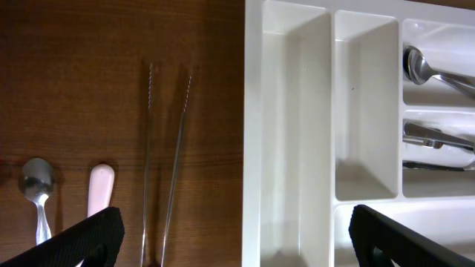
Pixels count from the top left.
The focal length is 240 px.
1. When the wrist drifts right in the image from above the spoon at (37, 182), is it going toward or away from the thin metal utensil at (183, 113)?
Toward
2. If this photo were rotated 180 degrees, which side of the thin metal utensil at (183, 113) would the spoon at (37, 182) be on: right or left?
Right
